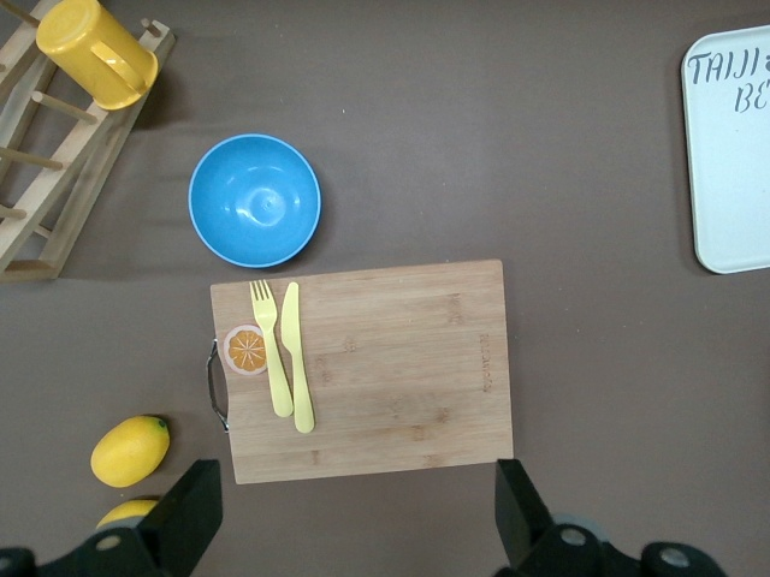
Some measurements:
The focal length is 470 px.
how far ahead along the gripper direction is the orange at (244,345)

The orange at (244,345) is 14.1 in ahead.

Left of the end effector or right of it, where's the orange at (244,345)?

From what I can see, left.

